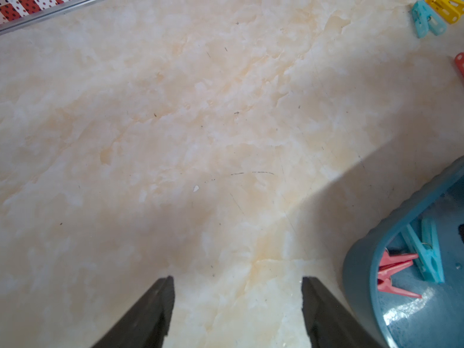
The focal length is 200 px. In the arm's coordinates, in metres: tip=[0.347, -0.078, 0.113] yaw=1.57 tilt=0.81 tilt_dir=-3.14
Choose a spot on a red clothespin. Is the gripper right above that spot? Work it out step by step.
Red clothespin: at (391, 264)
Spot straight below the gripper: (236, 269)
Gap right in the picture ≈ 0.145 m
Gap up in the picture ≈ 0.003 m
Picture right, in the arm's axes = (cos(yaw), sin(yaw)) = (cos(1.57), sin(1.57)) = (0.001, 1.000)
Picture up, in the arm's axes = (-sin(yaw), cos(yaw)) = (-1.000, 0.001)
Move = gap right * picture right + gap up * picture up = 0.145 * (0.001, 1.000) + 0.003 * (-1.000, 0.001) = (-0.003, 0.145) m
Target = tip + move = (0.347, -0.078) + (-0.003, 0.145) = (0.344, 0.067) m
Length of the move = sqrt((-0.003)^2 + 0.145^2) = 0.145 m
Lined up (within 0.02 m)? 0.145 >= 0.02, so no
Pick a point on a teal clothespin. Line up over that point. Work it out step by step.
Teal clothespin: at (427, 20)
Spot straight below the gripper: (236, 269)
Gap right in the picture ≈ 0.266 m
Gap up in the picture ≈ 0.297 m
Picture right, in the arm's axes = (cos(yaw), sin(yaw)) = (cos(1.57), sin(1.57)) = (0.001, 1.000)
Picture up, in the arm's axes = (-sin(yaw), cos(yaw)) = (-1.000, 0.001)
Move = gap right * picture right + gap up * picture up = 0.266 * (0.001, 1.000) + 0.297 * (-1.000, 0.001) = (-0.297, 0.266) m
Target = tip + move = (0.347, -0.078) + (-0.297, 0.266) = (0.050, 0.188) m
Length of the move = sqrt((-0.297)^2 + 0.266^2) = 0.399 m
Lined up already (within 0.02 m)? 0.399 >= 0.02, so no
